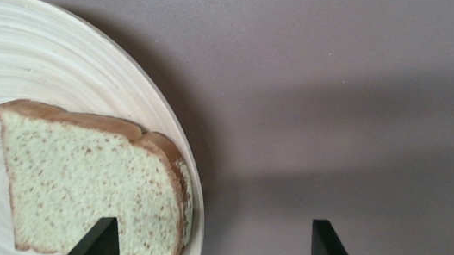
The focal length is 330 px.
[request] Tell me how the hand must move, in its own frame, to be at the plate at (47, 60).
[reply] You'd move 4.3 in left, 3.2 in up and 2.2 in forward.
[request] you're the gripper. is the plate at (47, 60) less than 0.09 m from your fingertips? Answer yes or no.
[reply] No
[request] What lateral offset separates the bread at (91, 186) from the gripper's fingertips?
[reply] 3.1 in left, approximately.
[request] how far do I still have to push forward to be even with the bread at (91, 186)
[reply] It's 1.6 in.
